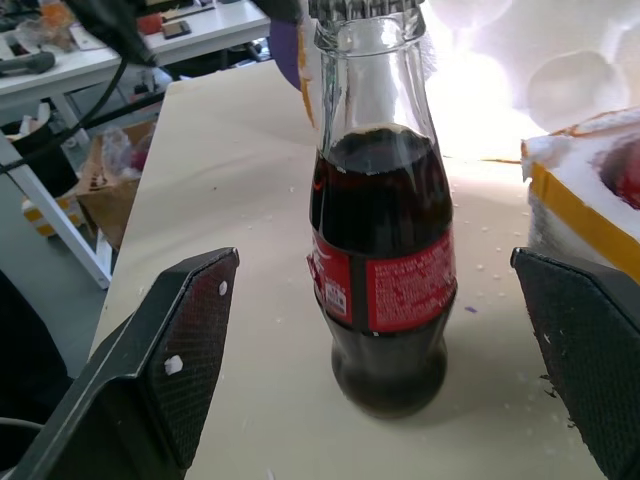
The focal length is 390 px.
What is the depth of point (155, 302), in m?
0.069
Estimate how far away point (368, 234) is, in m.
0.124
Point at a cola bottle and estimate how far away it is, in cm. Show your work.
Position in the image: (381, 260)
Edges: (310, 209), (451, 209)
Size in pixels = 451 - 310 = 141 px
Actual size ≈ 4.8 cm
Depth = focal length · actual size / size in pixels = 390 · 4.8 / 141 = 13.3 cm
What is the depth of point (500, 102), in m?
0.302
